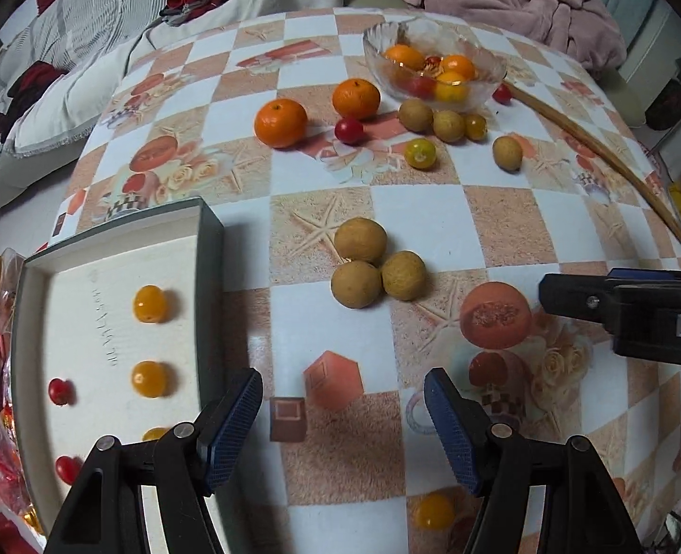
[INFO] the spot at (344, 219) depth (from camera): 180mm
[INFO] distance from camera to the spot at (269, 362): 152mm
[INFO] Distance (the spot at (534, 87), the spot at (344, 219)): 324mm
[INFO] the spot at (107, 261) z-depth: 171mm
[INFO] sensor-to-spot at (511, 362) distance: 148mm
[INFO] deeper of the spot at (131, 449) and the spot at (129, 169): the spot at (129, 169)
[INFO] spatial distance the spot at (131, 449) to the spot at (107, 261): 172mm
